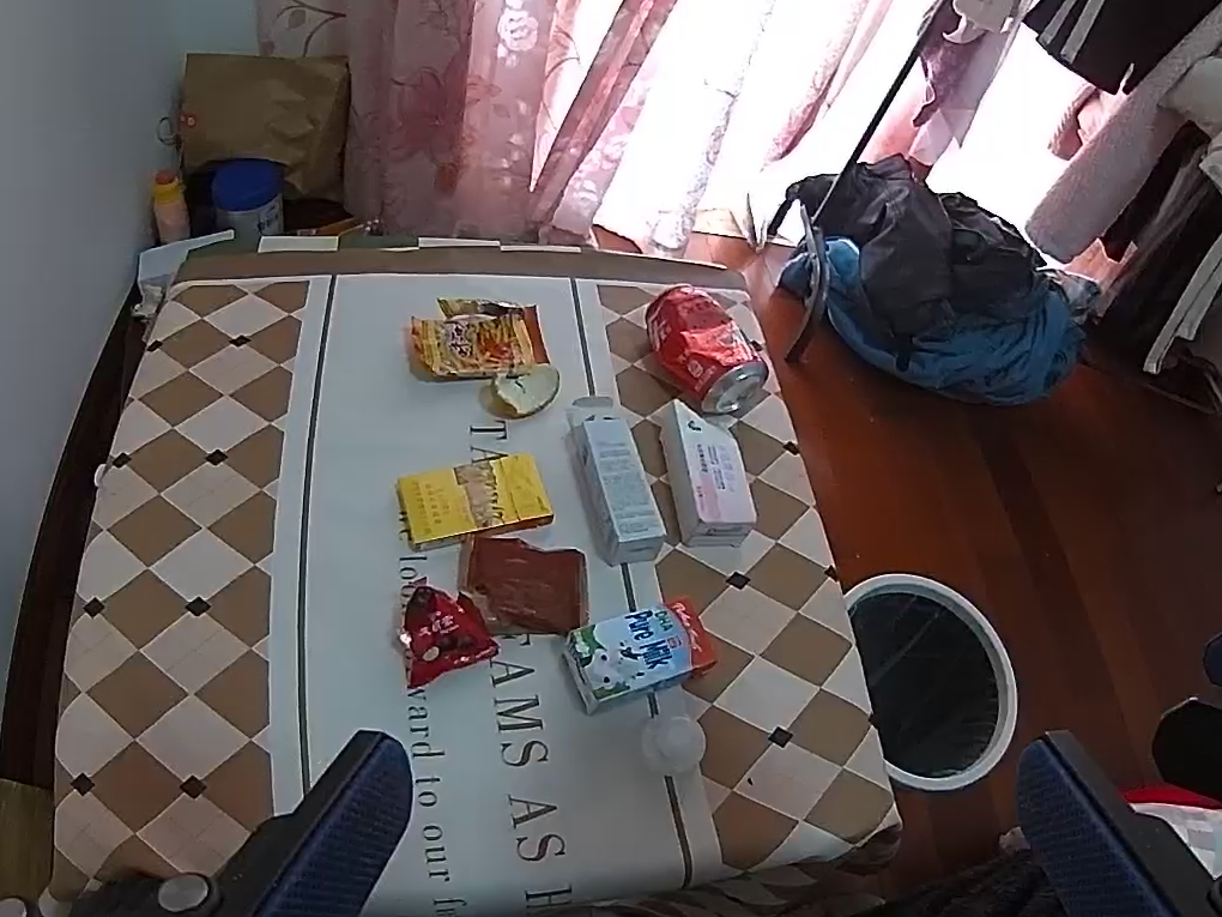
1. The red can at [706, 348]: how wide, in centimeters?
Best guess: 7.7cm.
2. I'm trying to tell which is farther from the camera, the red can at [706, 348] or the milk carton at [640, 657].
The red can is the farther one.
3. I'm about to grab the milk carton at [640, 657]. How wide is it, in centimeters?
It's about 5.1cm across.
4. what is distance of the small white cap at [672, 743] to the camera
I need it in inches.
Roughly 17.4in.
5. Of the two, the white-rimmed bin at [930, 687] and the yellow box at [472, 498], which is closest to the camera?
The yellow box, I think.
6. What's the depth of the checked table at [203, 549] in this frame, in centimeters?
It's roughly 41.7cm from the lens.
